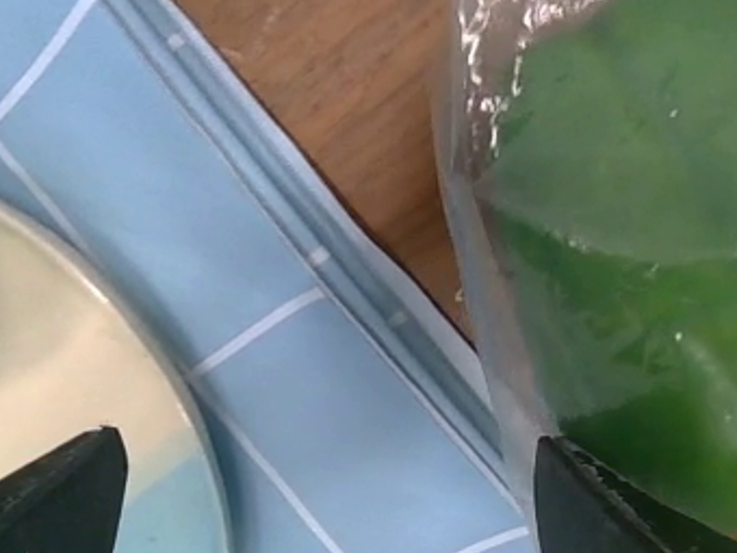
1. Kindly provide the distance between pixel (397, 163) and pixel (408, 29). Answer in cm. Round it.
Looks like 3 cm.
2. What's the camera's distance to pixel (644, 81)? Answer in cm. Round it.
Looks like 15 cm.
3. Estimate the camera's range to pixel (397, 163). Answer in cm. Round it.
Roughly 20 cm from the viewpoint.
